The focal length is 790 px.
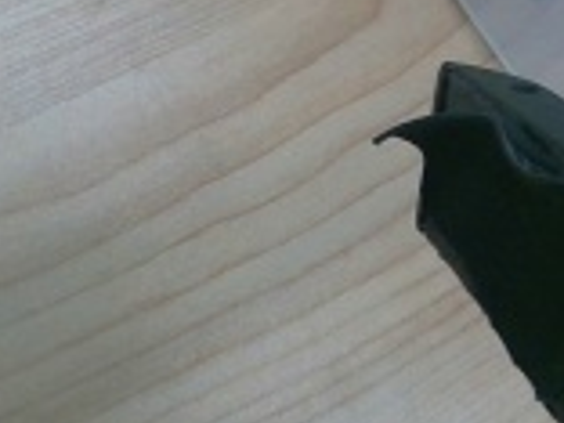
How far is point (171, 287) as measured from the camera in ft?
0.54

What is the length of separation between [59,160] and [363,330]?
73 millimetres

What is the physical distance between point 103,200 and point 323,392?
0.196ft

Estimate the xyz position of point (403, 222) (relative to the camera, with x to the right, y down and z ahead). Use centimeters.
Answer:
(2.6, 0.2, 18.4)

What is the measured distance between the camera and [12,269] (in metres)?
0.15

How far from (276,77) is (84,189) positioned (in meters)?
0.05

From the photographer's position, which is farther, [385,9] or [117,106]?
[385,9]

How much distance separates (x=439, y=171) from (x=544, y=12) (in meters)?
0.11

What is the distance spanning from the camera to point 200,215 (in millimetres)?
169

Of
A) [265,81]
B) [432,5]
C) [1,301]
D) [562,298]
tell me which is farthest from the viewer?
[432,5]

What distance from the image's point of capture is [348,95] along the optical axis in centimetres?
18.7

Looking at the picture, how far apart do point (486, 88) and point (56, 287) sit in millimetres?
93

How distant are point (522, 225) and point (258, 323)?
0.273ft

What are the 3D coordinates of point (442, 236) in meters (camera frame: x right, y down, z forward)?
(0.020, 0.003, 0.111)

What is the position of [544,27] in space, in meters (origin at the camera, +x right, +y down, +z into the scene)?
(0.062, -0.046, 0.203)

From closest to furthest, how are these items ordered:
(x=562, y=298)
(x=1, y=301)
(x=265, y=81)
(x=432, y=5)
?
(x=562, y=298)
(x=1, y=301)
(x=265, y=81)
(x=432, y=5)

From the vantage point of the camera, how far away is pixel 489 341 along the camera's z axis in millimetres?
184

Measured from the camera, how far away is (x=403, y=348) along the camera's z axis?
0.18 metres

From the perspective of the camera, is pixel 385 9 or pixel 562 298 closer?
pixel 562 298

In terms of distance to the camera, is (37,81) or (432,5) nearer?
(37,81)

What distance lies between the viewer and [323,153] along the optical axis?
18.2cm

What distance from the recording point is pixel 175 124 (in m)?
0.17

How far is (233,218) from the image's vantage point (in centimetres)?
17.1
